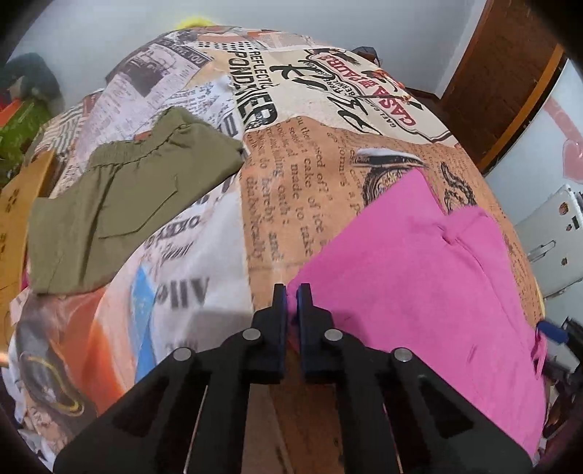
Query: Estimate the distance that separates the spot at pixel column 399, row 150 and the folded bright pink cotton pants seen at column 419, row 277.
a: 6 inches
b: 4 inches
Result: a
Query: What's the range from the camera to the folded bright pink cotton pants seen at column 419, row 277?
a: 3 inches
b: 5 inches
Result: b
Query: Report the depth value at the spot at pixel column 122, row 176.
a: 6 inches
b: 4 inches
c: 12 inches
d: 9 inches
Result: d
